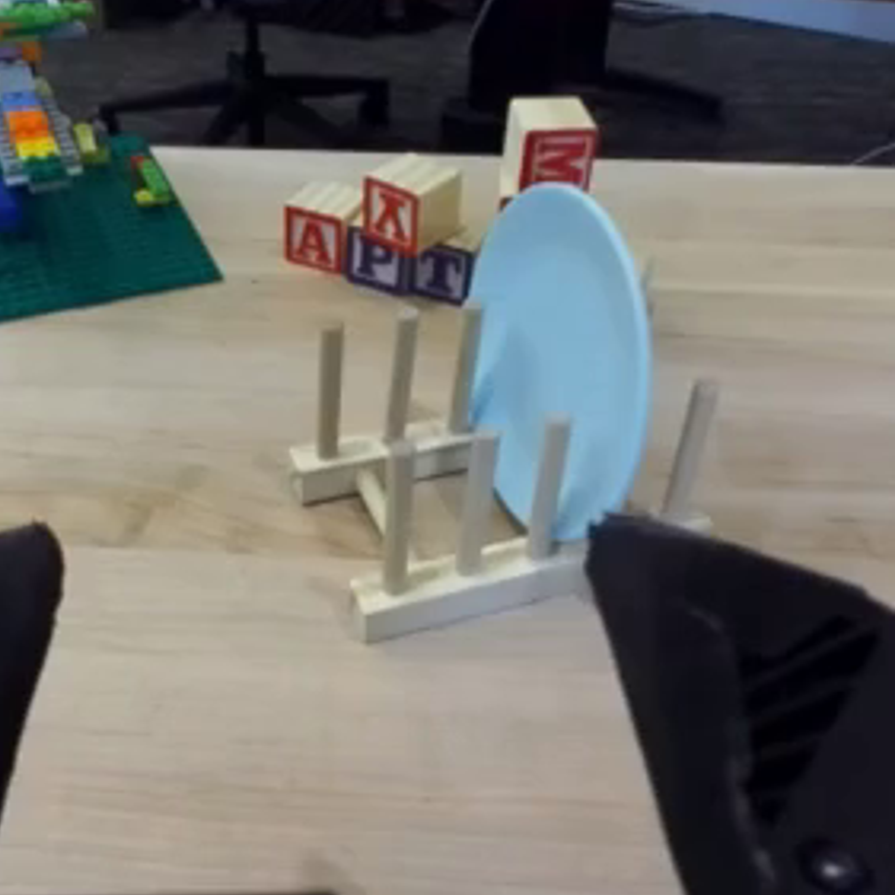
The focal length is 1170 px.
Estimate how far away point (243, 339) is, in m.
0.505
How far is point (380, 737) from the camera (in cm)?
34.6
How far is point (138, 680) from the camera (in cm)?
36.2
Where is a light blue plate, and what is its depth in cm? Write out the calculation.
Pixel: (562, 364)
Endpoints: (556, 185), (566, 539)
Span in the image = sqrt((566 - 556)^2 + (539 - 185)^2) = 354 px
Physical span: about 11.0 cm
Distance from the camera = focal length * physical span / span in the image = 1170 * 11.0 / 354 = 36.4 cm
